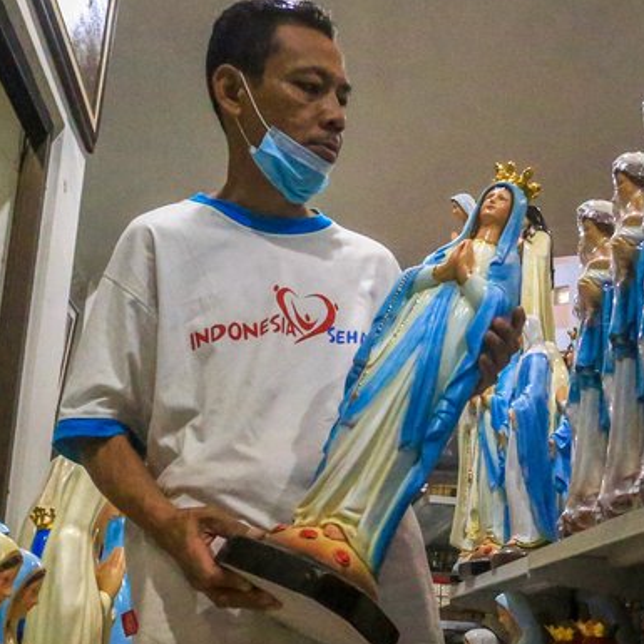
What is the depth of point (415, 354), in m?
0.88
